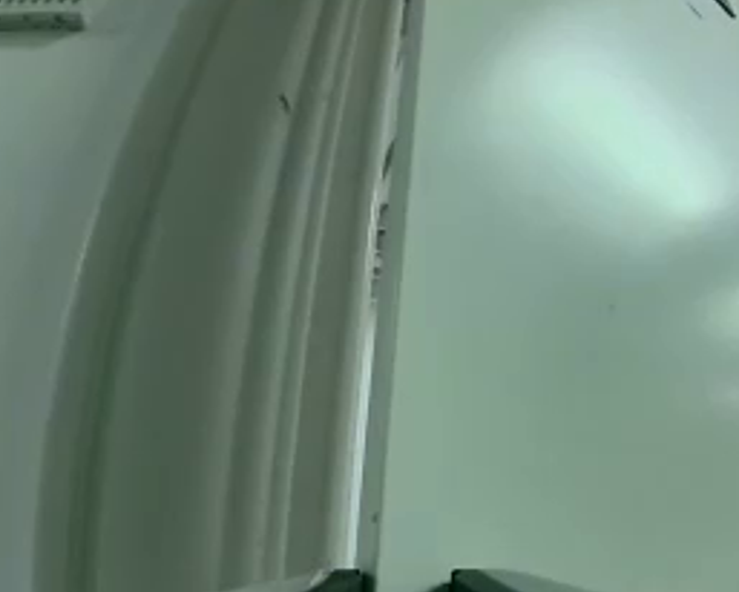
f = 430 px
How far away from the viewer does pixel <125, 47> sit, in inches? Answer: 9.3 in, roughly.
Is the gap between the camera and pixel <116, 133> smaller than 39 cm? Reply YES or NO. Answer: YES
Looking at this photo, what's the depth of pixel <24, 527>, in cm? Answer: 14.6 cm.
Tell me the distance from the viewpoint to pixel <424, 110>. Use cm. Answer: Looks like 13.7 cm.
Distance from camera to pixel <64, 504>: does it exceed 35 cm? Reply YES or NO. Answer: NO
